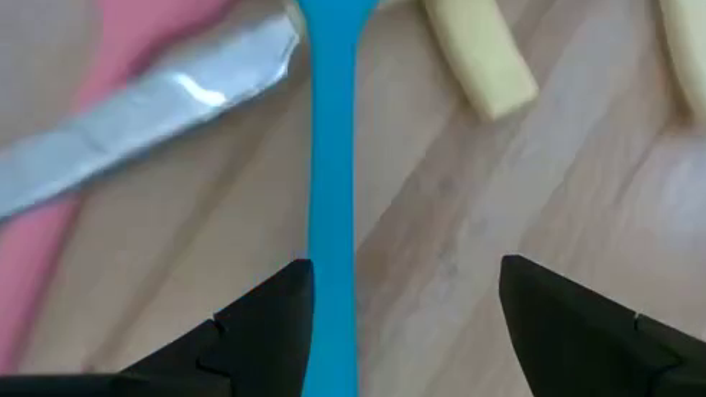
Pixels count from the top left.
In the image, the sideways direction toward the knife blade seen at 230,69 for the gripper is left.
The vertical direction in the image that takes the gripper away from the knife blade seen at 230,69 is down.
